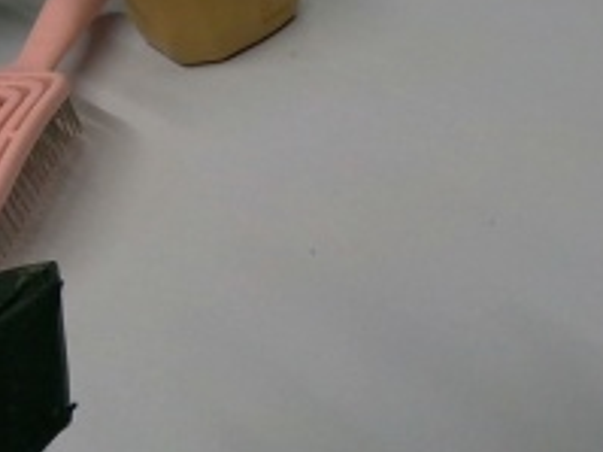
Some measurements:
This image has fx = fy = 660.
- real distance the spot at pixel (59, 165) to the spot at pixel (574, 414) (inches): 8.7
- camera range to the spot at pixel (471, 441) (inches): 6.5
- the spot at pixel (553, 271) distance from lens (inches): 7.8
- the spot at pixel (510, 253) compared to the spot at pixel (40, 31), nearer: spot at pixel (510, 253)
